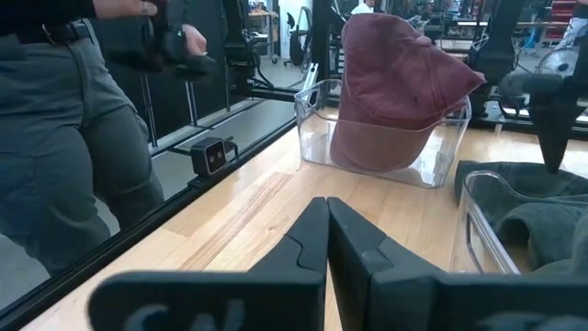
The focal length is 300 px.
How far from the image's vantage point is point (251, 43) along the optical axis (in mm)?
813

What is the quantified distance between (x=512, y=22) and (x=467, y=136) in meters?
0.218

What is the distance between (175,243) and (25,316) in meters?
0.134

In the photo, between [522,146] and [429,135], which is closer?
[429,135]

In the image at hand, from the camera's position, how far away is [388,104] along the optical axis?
1.279ft

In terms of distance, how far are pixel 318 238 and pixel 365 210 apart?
33.2 centimetres

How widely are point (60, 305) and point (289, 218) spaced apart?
0.241 meters

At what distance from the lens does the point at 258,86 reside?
855mm

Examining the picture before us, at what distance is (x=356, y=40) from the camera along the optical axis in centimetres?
39.4

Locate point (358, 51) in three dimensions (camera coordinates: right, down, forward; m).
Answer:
(0.091, -0.152, 0.395)

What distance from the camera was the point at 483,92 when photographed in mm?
632

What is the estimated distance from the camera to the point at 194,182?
0.434 metres

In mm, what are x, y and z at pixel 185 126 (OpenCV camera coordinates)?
(-992, -372, 2776)

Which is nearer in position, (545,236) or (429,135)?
(545,236)

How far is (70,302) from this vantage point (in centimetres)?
26.9

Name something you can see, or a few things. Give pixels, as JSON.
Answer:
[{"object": "person", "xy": [63, 138]}]

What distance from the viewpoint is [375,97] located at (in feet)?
1.310

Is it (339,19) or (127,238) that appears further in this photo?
(339,19)
